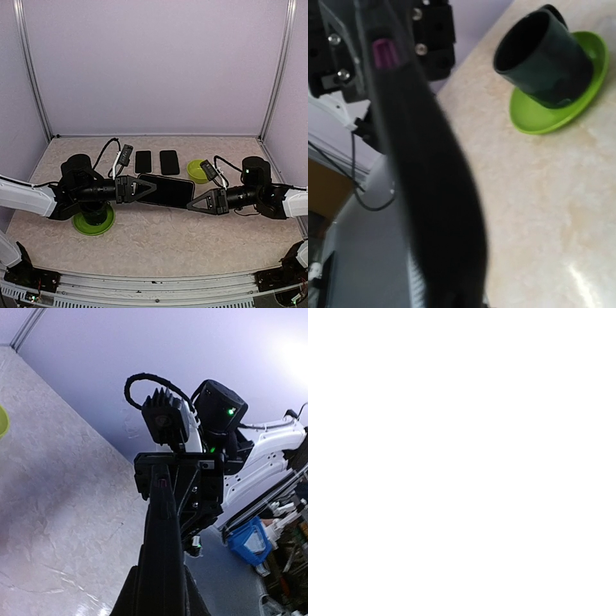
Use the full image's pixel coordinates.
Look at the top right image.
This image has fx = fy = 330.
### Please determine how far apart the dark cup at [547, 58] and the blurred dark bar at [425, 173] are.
roughly 301 mm

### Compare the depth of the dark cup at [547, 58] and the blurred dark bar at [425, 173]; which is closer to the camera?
the blurred dark bar

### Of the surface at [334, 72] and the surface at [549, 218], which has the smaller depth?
the surface at [334, 72]

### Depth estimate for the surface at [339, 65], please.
roughly 175 mm

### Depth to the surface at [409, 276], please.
roughly 464 mm

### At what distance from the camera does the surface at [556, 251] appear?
roughly 292 mm

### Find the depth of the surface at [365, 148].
roughly 836 mm

